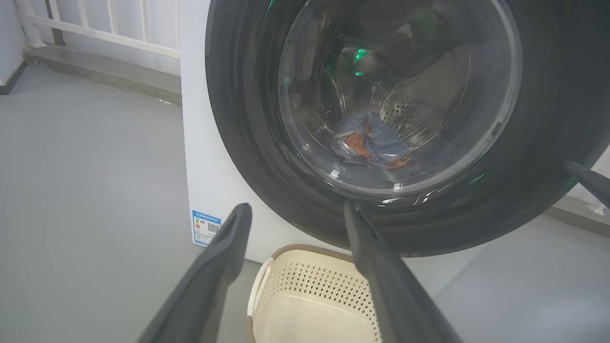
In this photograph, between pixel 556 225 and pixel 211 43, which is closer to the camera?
pixel 211 43

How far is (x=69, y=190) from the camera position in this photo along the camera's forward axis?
0.623 m

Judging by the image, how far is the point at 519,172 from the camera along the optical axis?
0.982 feet

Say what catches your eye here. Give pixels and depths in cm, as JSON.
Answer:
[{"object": "raised grey kerb", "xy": [95, 71], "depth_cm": 109.4}, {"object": "white slatted railing", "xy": [114, 38], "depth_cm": 108.5}]

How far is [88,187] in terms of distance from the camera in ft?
2.123

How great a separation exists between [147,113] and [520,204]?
1334 millimetres

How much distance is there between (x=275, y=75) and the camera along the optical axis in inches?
12.95

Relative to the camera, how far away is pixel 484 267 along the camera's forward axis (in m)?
0.778

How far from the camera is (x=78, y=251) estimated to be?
19.59 inches

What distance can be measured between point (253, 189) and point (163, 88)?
1.051 meters

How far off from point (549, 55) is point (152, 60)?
152.0 cm

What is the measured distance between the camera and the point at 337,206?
1.274ft

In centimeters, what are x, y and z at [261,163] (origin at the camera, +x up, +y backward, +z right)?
(3.4, -37.1, -7.4)

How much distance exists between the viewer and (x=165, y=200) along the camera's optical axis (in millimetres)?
683

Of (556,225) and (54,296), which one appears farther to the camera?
(556,225)

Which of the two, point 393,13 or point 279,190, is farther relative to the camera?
point 279,190

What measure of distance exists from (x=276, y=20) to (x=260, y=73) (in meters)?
0.067

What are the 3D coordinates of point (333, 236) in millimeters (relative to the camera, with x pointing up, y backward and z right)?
(-92, -414, 46)
